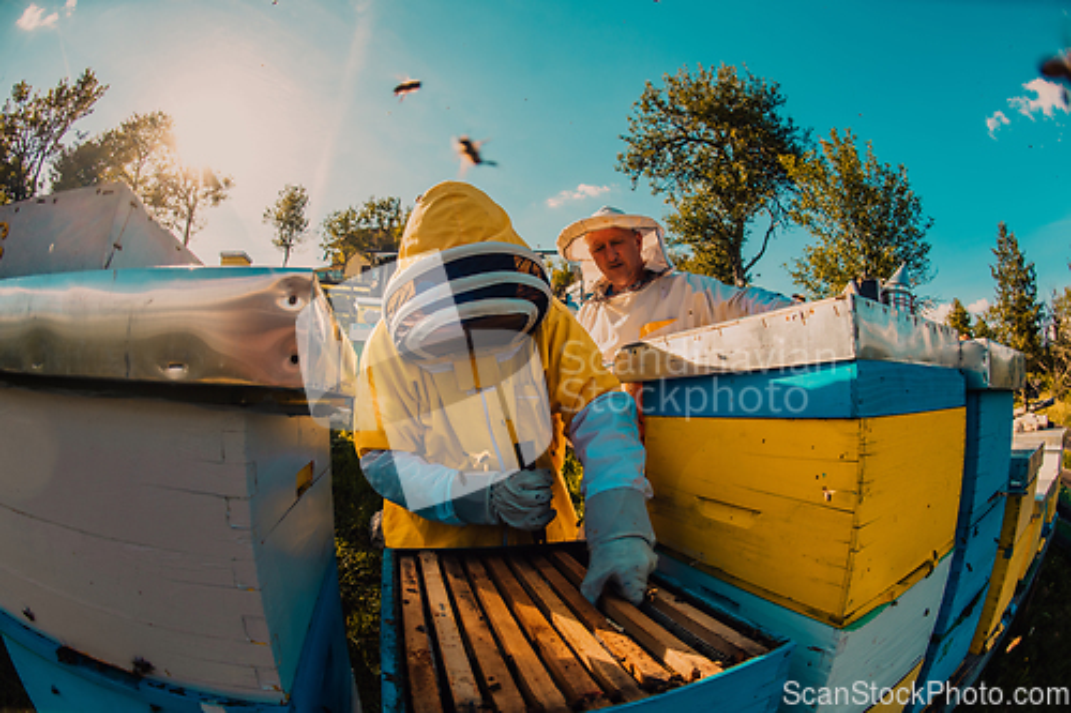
| depth order the beekeeper in yellow suit at pixel (495,401) vs the blue glove at pixel (617,544) - farther | beekeeper in yellow suit |
| viewer distance to the white glove at pixel (506,497) (centimeters) | 104.4 |
| viewer distance to the wooden plank at pixel (645,628) (centimeters) | 82.7 |
